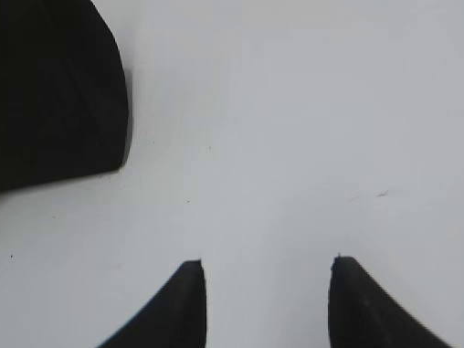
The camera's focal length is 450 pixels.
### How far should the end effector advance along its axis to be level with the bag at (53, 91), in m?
0.270 meters

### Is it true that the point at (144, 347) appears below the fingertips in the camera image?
yes

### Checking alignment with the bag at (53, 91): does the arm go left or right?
left

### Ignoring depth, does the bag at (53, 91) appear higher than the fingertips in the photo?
yes

